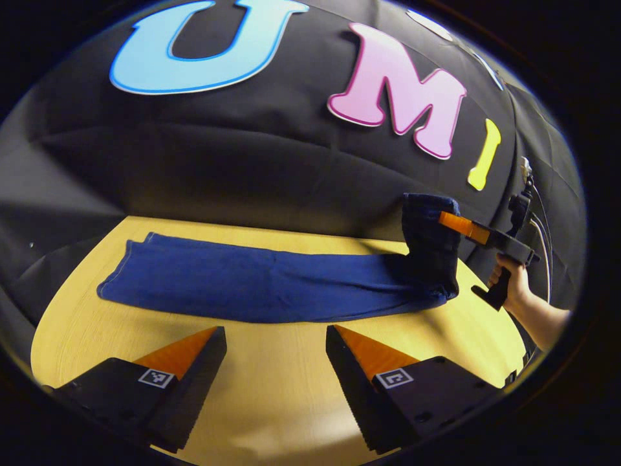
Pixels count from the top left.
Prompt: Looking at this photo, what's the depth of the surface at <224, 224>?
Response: 0.470 meters

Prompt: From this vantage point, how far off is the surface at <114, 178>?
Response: 0.283 meters

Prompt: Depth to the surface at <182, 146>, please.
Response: 0.286 meters

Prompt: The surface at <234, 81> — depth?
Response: 0.225 meters

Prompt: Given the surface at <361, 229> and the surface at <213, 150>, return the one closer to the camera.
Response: The surface at <213, 150>

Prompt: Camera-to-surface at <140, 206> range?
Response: 0.370 meters

